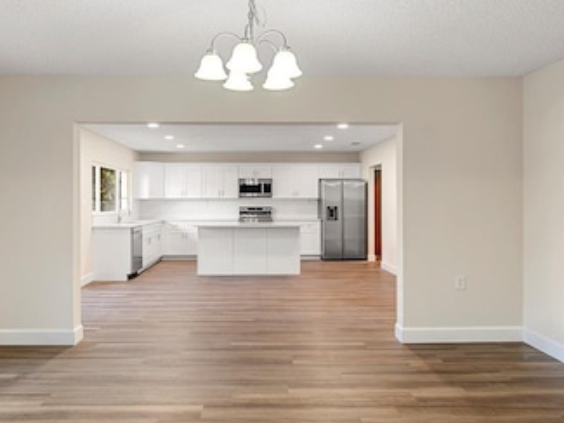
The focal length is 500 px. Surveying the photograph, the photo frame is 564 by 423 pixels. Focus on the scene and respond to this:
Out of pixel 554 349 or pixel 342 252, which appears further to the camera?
pixel 342 252

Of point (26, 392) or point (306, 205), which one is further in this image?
point (306, 205)

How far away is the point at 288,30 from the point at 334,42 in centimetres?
42

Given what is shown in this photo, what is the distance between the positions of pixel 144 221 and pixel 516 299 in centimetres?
683

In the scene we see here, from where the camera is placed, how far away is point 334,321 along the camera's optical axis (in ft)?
17.3

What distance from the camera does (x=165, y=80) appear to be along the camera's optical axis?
428 cm

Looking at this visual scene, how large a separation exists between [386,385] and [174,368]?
61.4 inches

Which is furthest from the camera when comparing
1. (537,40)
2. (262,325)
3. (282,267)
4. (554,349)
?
(282,267)

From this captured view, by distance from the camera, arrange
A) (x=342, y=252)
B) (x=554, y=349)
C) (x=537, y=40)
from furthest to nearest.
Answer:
(x=342, y=252) > (x=554, y=349) > (x=537, y=40)

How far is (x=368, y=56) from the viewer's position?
3763 mm

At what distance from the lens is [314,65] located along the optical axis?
397 centimetres

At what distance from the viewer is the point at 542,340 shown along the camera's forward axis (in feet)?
14.1

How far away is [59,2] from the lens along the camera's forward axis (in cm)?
267

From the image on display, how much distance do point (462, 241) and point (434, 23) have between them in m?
2.14

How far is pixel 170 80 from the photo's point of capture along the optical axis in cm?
428

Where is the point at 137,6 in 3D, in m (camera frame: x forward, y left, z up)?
(2.72, 0.81, 1.15)

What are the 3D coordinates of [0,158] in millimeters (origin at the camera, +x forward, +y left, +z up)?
(4227, 2463, 463)

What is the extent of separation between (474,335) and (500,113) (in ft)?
6.55

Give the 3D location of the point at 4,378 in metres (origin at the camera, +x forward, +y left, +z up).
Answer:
(3.47, 1.98, -1.19)

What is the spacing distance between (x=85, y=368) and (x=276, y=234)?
4935 mm

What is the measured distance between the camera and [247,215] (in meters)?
10.7

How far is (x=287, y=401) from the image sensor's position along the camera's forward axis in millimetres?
3187

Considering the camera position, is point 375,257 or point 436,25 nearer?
point 436,25
